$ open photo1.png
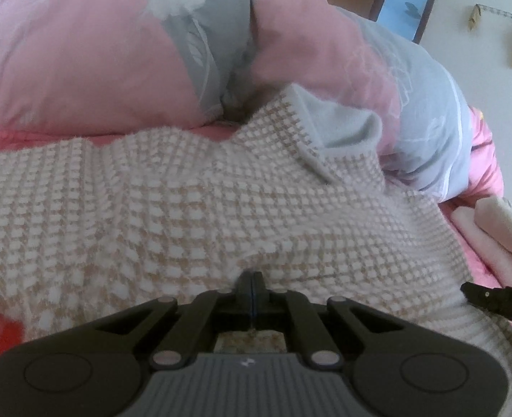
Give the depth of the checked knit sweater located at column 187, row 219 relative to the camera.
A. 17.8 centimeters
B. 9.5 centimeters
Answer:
A.
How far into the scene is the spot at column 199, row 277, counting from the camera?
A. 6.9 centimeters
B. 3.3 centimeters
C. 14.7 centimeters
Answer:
C.
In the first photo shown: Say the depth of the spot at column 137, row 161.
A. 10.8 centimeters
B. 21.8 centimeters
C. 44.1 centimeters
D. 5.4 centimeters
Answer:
B.
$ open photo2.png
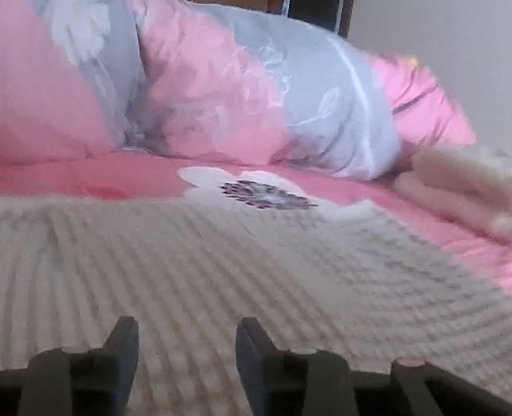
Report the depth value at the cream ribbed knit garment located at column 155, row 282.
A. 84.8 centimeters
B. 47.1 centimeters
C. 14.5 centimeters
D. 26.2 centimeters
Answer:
D.
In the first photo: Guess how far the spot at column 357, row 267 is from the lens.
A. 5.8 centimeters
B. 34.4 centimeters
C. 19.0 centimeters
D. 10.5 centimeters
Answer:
C.
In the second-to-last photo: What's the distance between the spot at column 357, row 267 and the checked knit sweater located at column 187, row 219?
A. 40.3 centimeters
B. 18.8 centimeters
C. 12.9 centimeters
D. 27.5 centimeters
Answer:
C.
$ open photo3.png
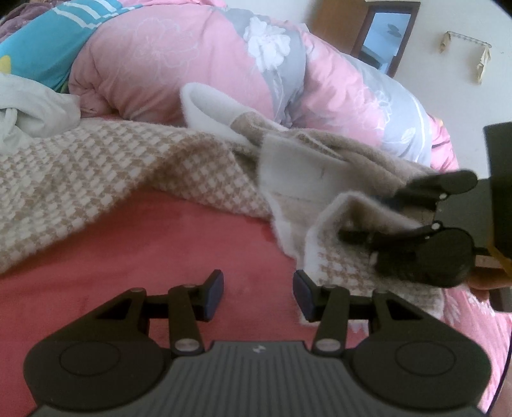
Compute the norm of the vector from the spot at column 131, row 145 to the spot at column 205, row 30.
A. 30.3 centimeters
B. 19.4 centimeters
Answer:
A.
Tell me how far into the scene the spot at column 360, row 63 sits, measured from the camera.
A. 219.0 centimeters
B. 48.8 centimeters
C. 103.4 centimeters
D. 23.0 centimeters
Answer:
B.
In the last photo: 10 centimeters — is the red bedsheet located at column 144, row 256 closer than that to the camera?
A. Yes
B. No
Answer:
B.
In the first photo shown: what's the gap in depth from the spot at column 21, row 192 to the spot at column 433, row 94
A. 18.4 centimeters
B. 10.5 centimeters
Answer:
A.
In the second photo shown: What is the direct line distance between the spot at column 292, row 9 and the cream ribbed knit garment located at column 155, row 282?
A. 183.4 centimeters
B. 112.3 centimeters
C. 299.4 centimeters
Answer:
C.
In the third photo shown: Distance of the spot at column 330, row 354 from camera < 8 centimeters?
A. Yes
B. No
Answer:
A.
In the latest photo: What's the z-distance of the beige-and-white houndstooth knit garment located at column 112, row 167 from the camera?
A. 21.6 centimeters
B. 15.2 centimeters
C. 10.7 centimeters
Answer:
B.
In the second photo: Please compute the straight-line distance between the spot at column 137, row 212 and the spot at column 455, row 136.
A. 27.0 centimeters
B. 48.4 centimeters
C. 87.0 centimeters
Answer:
C.
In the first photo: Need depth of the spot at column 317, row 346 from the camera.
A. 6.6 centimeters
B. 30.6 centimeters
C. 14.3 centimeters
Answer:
A.
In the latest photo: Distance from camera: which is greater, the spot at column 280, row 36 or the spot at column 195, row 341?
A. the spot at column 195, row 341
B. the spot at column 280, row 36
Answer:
B.
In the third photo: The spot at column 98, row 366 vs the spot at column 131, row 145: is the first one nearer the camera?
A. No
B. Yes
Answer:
B.
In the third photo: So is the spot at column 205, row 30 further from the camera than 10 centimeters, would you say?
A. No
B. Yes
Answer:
B.
